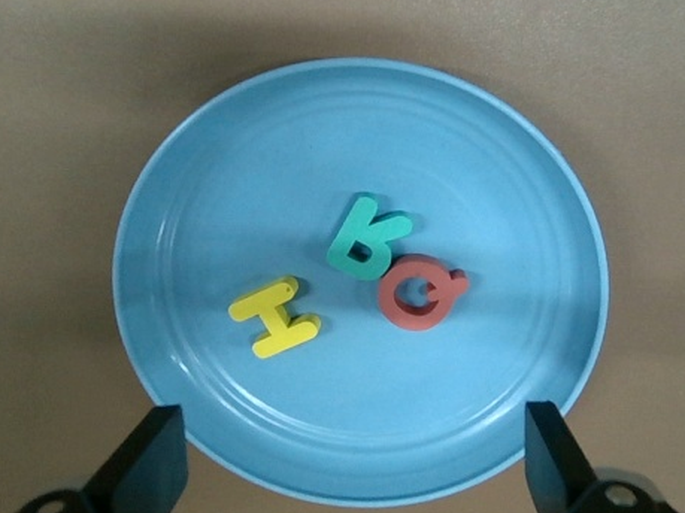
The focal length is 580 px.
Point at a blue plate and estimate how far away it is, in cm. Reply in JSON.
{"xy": [481, 170], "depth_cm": 23.0}
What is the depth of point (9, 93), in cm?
23.2
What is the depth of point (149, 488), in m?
0.13
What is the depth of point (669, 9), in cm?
21.6
